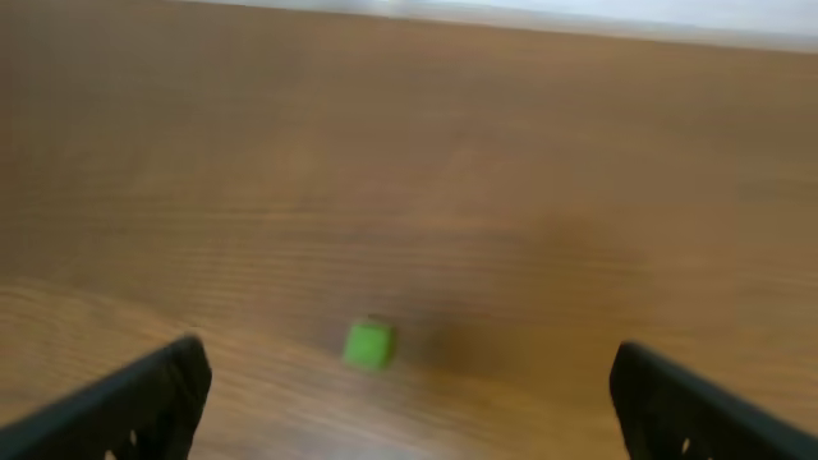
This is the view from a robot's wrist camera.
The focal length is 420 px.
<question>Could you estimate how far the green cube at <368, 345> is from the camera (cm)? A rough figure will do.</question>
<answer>Around 31 cm.</answer>
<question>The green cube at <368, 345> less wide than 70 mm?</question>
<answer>Yes.</answer>
